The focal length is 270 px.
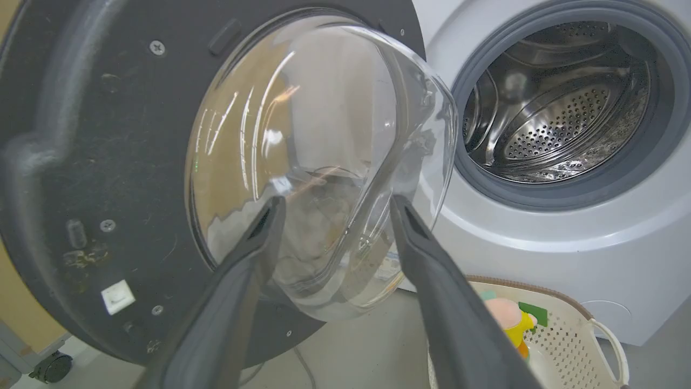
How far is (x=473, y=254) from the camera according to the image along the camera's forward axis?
55.0 centimetres

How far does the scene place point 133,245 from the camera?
168mm

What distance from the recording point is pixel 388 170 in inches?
8.64

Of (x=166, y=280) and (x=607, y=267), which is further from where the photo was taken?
(x=607, y=267)

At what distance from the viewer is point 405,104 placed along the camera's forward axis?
22.4cm

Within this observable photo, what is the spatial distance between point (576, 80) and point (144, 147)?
0.892 meters

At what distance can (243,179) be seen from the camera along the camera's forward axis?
189 mm

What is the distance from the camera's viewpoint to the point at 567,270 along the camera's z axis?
1.603 feet

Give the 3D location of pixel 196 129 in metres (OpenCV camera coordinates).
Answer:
(-0.100, -0.039, 0.178)

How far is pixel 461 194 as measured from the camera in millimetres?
517

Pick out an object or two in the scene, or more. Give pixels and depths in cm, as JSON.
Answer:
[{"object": "door", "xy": [107, 135], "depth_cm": 14.3}]

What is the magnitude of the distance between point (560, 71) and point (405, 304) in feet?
2.345

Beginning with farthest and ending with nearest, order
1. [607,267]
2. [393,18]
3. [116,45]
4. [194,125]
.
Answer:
[607,267] > [393,18] > [194,125] > [116,45]

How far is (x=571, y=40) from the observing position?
0.598m

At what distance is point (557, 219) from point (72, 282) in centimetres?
63.8

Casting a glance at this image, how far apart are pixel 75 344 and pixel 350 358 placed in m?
0.631

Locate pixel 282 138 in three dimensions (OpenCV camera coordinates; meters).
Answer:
(-0.045, -0.036, 0.194)

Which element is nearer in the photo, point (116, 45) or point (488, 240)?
point (116, 45)
